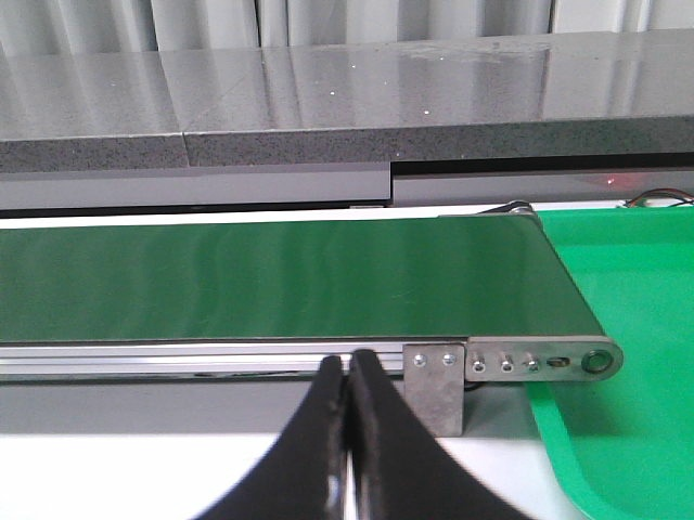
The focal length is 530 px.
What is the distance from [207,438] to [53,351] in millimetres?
102

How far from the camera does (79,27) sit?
1.158m

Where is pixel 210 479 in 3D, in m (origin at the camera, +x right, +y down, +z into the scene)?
(-0.075, 0.131, 0.303)

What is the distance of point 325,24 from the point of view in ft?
3.792

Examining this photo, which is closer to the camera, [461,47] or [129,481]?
[129,481]

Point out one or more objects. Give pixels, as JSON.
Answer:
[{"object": "green tray", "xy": [629, 358]}]

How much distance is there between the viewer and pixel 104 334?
1.016 feet

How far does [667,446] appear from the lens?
30.4 cm

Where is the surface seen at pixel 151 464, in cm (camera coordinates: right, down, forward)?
(-11.2, 12.6, 31.4)

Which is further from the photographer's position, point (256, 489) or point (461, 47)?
point (461, 47)

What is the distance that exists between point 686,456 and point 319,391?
295mm

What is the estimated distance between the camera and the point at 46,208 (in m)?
0.632

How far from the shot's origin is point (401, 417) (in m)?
0.085

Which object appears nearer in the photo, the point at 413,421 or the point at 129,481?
the point at 413,421

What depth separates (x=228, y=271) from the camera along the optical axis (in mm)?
364

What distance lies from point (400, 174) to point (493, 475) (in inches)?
14.68

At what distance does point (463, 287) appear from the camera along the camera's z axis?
0.332 metres

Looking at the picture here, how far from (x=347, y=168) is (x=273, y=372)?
0.334m
